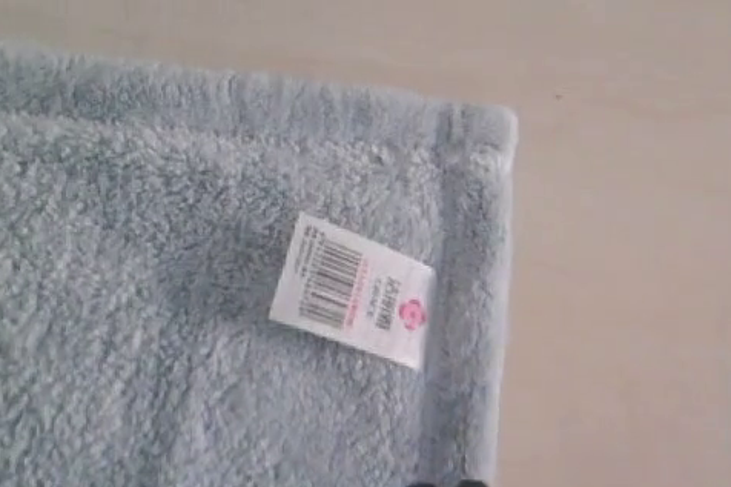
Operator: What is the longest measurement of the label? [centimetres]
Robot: 4.3 cm
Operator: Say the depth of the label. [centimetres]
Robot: 21.0 cm
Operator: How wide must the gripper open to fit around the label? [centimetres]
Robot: 3.1 cm
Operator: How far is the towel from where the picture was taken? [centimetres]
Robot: 19.5 cm
